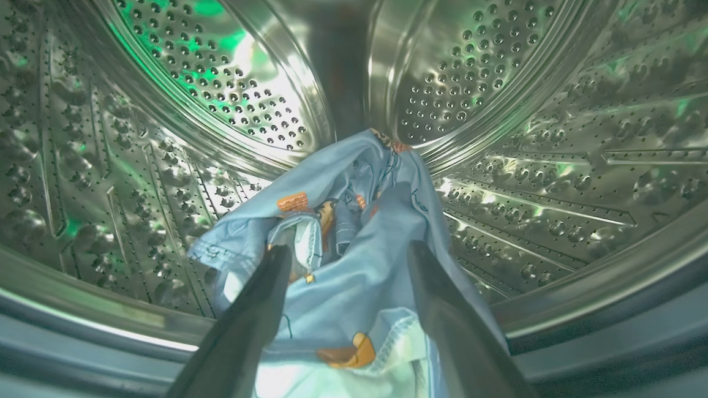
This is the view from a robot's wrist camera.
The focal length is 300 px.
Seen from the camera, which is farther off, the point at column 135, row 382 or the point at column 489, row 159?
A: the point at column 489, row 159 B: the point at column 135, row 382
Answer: A
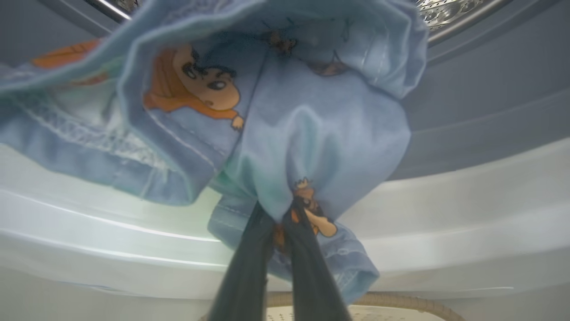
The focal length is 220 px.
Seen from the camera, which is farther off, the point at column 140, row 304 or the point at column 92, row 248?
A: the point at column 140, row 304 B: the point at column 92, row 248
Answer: A
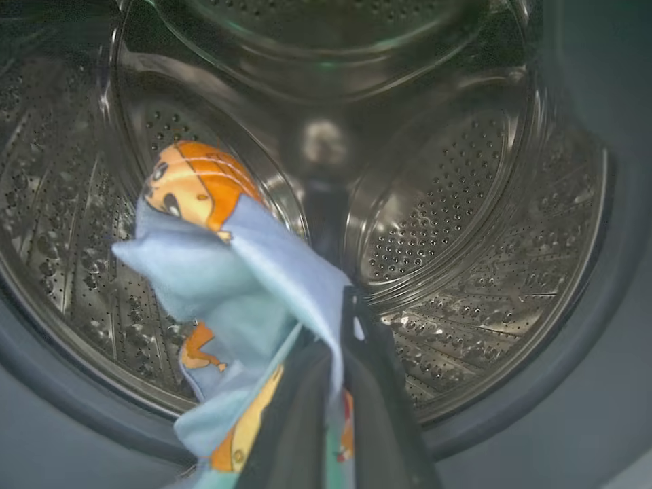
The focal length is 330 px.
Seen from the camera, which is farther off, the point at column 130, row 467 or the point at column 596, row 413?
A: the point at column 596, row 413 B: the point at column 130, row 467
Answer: B
